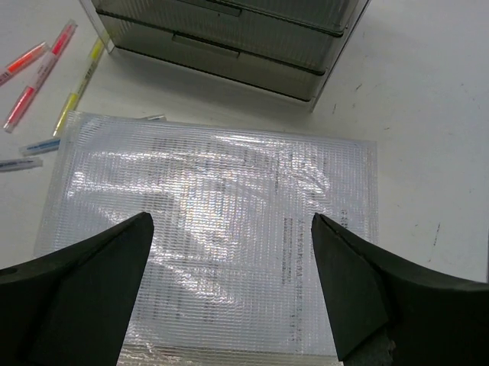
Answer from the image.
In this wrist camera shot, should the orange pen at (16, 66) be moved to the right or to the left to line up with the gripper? right
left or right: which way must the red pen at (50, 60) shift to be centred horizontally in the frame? right
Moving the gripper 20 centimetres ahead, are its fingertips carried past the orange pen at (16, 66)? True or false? false
